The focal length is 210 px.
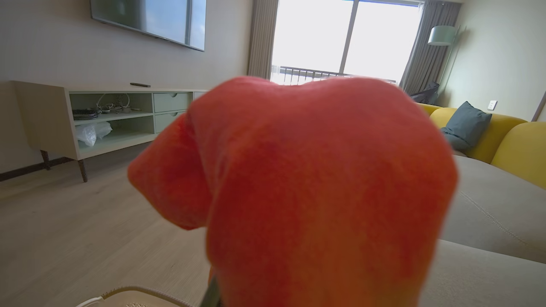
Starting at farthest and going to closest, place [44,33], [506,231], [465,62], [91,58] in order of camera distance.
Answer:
[465,62], [91,58], [44,33], [506,231]

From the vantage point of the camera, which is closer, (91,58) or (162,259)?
(162,259)

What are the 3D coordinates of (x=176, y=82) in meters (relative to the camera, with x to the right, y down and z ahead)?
(-0.922, -0.675, 2.020)

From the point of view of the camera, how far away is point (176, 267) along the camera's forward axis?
0.715m

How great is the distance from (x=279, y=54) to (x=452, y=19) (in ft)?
7.721

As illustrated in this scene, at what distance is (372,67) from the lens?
317.1cm

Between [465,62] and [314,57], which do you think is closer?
[465,62]

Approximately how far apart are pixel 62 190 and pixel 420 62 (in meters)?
3.846

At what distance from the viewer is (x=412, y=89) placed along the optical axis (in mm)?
2920

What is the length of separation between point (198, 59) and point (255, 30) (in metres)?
1.350

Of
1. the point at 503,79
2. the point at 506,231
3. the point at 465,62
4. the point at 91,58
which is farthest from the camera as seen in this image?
the point at 465,62

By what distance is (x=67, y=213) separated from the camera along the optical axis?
0.902 m

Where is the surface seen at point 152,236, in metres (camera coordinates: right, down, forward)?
(-0.480, 0.336, 0.838)

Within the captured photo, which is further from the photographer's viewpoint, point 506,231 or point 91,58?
point 91,58

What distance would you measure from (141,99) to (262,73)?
2145mm

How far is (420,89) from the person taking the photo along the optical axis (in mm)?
2886

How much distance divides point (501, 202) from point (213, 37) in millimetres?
2702

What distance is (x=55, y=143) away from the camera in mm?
1061

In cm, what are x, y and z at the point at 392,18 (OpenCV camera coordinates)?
(171.5, -192.9, 295.9)

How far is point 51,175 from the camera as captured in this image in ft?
3.874

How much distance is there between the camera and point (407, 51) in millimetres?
2957

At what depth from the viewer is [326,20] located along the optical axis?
3193mm

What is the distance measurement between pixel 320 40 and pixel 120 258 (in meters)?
3.560
